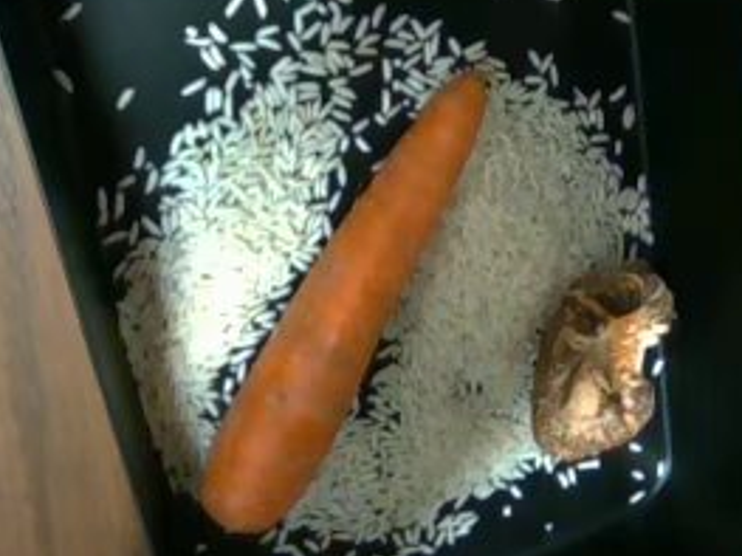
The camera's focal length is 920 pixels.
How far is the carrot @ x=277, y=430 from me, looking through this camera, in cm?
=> 23.0
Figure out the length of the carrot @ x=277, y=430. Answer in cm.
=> 13.4
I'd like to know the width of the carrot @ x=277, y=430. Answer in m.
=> 0.024
